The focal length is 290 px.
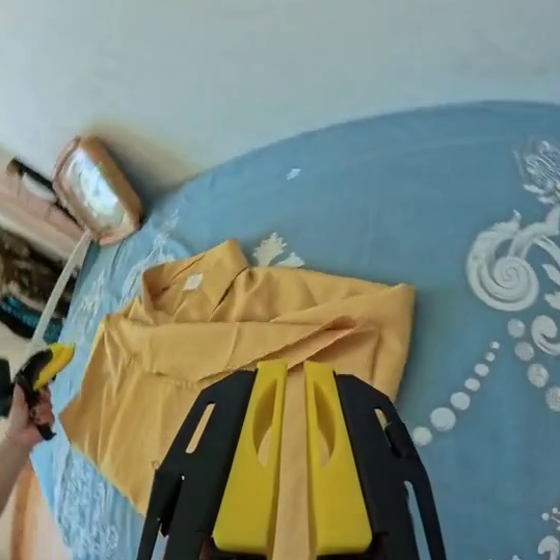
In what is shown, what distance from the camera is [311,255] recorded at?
1.506 ft

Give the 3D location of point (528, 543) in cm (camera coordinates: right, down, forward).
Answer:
(22.1, 20.3, 11.6)

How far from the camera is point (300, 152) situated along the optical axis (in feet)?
2.153

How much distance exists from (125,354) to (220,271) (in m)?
0.330

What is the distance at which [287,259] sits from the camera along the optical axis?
483 millimetres

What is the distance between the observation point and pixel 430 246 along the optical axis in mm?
353

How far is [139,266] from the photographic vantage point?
2.806 ft

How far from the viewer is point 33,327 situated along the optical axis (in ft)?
7.374

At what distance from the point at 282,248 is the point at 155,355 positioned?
306 millimetres

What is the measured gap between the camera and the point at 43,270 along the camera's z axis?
2.155 metres

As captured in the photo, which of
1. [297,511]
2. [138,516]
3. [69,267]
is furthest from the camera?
[69,267]

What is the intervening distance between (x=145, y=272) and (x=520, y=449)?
729 millimetres

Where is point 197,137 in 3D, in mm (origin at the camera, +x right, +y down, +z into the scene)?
(-238, -433, 826)

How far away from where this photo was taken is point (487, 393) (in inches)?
8.76

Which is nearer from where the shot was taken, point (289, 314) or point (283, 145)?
point (289, 314)

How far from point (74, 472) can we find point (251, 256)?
722 mm

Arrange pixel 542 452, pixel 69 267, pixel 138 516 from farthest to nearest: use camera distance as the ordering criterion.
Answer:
pixel 69 267 > pixel 138 516 > pixel 542 452

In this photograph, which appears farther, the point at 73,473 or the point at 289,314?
the point at 73,473

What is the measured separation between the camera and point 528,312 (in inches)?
9.52

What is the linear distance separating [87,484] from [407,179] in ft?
2.979

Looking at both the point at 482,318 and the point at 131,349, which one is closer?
the point at 482,318

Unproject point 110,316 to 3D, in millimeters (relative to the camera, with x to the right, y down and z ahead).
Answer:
(-469, 74, 733)

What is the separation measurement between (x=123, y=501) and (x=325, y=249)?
1.907 ft
